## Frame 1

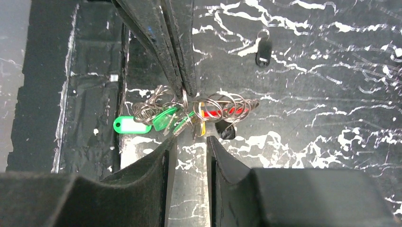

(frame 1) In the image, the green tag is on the left.
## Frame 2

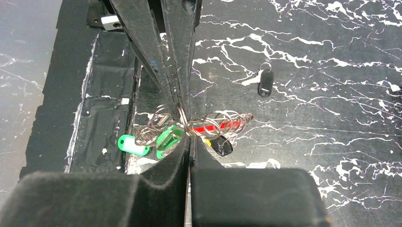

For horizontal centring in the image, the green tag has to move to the right.
